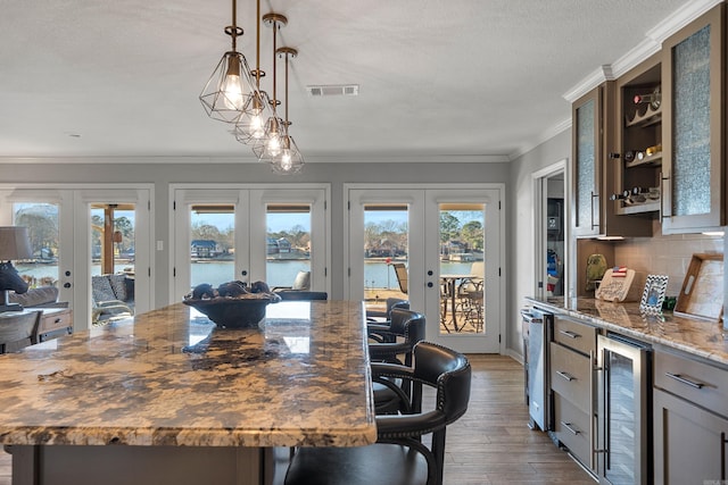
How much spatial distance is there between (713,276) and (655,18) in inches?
51.3

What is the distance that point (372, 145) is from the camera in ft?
16.4

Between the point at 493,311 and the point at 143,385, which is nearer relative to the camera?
the point at 143,385

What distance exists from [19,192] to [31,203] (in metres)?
0.18

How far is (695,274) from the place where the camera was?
2.43 metres

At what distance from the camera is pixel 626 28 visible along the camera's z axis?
2307 mm

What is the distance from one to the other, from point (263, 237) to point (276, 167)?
2.51 meters

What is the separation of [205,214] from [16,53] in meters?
3.07

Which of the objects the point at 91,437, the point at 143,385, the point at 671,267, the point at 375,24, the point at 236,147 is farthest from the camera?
the point at 236,147

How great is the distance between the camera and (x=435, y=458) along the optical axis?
1.23 metres

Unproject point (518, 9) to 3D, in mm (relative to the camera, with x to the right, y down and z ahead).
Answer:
(707, -1069, 2113)

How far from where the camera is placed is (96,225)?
561cm

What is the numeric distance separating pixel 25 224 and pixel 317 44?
498cm

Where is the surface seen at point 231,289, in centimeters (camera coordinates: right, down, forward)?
(-55, 19, 190)

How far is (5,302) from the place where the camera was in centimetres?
380

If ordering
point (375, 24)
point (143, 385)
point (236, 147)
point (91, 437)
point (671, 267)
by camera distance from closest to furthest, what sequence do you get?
point (91, 437) < point (143, 385) < point (375, 24) < point (671, 267) < point (236, 147)

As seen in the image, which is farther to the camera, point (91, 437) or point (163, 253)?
point (163, 253)

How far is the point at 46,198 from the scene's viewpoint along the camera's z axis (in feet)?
18.1

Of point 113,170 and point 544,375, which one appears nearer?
point 544,375

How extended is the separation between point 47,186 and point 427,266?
4.63m

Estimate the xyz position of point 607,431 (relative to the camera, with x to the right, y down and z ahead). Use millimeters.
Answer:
(1210, 936, 2285)

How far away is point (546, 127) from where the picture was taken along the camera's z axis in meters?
4.22

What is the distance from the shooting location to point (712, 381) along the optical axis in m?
1.59
